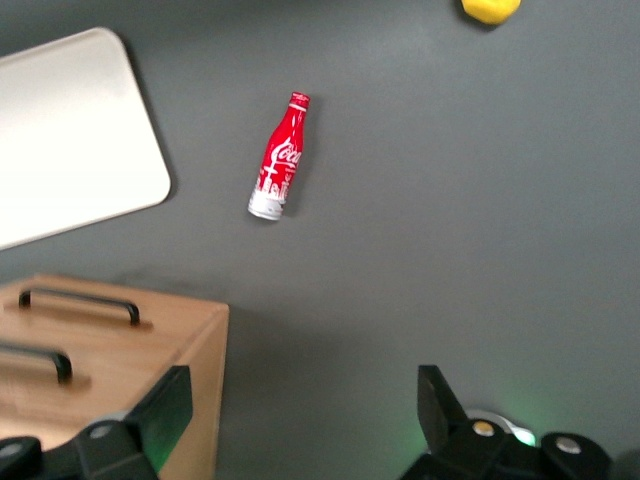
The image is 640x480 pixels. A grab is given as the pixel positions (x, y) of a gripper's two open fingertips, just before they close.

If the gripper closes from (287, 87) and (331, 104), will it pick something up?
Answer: No

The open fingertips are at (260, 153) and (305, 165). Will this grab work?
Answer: Yes

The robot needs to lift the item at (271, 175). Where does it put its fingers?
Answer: [[261, 149], [305, 164]]

